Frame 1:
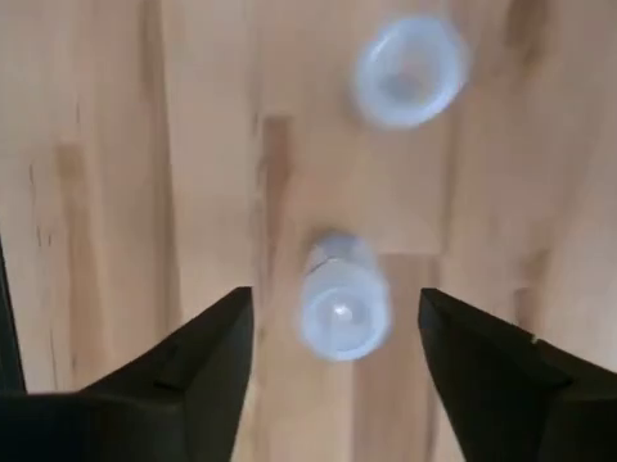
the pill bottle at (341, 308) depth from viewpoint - 14.9 centimetres
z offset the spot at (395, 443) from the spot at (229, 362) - 14.0 centimetres
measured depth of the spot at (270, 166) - 19.4 centimetres
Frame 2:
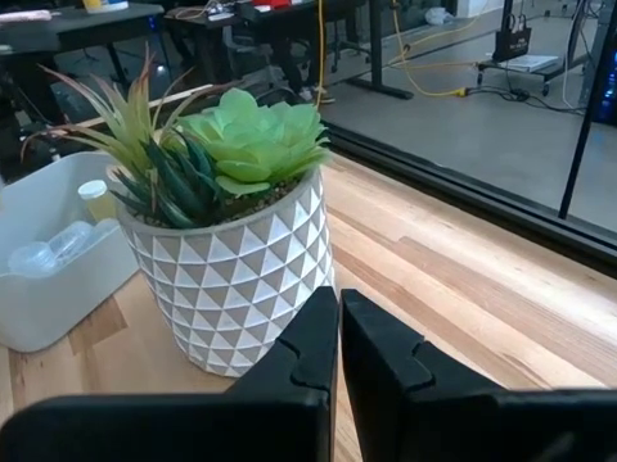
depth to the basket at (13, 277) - 29.1 centimetres
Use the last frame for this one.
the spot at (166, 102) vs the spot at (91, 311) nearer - the spot at (91, 311)
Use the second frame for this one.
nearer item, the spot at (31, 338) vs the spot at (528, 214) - the spot at (31, 338)
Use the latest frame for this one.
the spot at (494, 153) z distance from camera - 248.9 centimetres
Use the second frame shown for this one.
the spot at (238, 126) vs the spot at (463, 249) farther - the spot at (463, 249)
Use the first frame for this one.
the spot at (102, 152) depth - 19.9 centimetres
